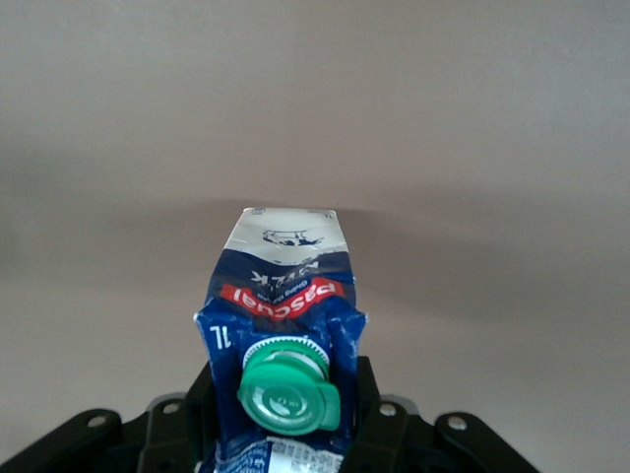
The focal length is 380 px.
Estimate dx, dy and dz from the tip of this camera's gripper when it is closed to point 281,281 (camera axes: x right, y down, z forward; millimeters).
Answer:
(-6, -40, 11)

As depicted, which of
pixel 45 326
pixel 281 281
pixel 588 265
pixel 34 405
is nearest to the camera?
pixel 281 281

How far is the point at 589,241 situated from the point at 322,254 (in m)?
0.359

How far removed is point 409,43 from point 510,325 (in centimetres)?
33.0

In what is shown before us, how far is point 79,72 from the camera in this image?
0.362 m

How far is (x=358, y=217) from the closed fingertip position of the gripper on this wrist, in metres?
0.260

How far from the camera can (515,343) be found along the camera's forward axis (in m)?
0.453

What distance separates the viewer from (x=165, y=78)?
1.189 ft

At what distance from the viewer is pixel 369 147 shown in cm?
38.0

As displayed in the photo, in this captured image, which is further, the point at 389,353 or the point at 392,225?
the point at 389,353

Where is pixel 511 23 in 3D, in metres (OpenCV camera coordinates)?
(0.175, -0.194, 0.341)

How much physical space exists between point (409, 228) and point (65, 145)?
36.6cm

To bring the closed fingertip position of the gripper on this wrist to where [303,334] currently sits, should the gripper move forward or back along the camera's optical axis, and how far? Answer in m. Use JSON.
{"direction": "back", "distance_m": 0.031}

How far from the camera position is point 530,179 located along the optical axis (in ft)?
1.271

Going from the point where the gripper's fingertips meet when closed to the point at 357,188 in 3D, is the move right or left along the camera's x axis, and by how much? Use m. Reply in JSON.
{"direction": "right", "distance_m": 0.052}

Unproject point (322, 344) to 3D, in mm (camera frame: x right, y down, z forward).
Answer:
(2, 37, 133)

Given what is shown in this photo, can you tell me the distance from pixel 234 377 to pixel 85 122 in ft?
1.171

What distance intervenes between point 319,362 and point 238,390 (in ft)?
0.095

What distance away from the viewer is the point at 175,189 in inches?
15.70

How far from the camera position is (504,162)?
1.254 feet

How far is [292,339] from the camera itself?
131mm

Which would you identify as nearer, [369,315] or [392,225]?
[392,225]

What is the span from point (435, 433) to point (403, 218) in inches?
12.26

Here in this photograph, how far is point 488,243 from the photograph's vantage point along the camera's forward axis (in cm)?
41.2

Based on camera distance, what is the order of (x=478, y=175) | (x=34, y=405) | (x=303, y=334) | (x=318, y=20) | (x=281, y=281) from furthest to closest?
(x=34, y=405)
(x=478, y=175)
(x=318, y=20)
(x=281, y=281)
(x=303, y=334)

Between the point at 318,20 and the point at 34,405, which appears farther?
the point at 34,405

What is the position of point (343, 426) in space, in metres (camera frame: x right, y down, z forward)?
(0.009, 0.067, 0.134)
